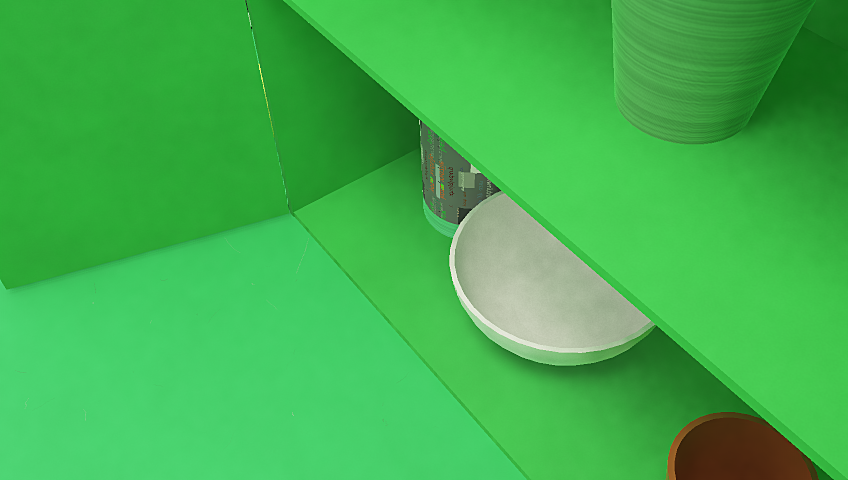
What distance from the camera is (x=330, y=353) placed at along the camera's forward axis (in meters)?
0.541

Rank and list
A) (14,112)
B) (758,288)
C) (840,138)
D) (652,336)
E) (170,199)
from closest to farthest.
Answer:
1. (758,288)
2. (840,138)
3. (14,112)
4. (652,336)
5. (170,199)

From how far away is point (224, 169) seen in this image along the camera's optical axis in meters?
0.571

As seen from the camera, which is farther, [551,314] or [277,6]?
[551,314]

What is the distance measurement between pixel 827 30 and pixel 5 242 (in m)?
0.487

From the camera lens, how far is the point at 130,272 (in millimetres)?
590

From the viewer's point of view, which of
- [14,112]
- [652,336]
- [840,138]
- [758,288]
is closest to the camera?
[758,288]

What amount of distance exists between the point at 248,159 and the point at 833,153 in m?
0.358

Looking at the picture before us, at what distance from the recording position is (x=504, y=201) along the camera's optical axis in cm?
55.8

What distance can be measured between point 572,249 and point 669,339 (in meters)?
0.235

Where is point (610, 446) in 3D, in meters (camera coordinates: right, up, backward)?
(0.105, -0.116, -0.487)

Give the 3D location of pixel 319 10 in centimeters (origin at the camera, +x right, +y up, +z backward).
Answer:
(-5.2, 11.5, -43.3)

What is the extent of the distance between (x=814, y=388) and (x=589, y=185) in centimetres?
11.3

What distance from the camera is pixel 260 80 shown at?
0.532 metres

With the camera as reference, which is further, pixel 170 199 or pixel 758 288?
pixel 170 199

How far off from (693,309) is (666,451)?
20.8cm

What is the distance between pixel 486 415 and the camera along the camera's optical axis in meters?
0.503

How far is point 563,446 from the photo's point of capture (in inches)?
19.21

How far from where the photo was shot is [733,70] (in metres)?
0.323

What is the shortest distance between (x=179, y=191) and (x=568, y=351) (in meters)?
0.275

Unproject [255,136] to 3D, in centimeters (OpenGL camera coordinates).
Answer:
(-10.9, 6.7, -56.1)

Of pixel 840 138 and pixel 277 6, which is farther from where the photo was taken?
pixel 277 6

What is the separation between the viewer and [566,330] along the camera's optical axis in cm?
53.6
